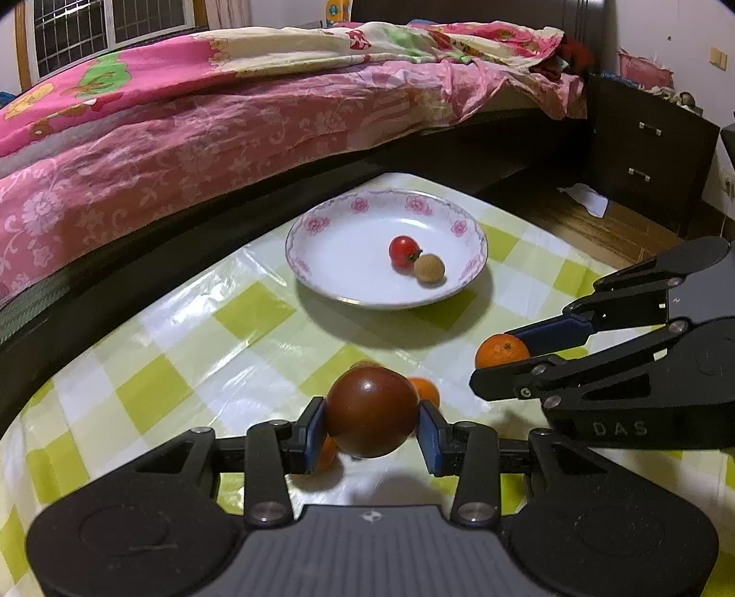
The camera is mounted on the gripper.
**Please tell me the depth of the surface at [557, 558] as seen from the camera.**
4.0 centimeters

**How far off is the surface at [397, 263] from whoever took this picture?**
31.5 centimeters

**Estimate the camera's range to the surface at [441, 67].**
53.7 centimeters

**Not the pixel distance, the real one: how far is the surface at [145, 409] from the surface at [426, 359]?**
21.9 centimeters

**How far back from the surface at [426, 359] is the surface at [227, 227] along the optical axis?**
8.2 centimeters

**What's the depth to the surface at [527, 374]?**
14.6 centimeters

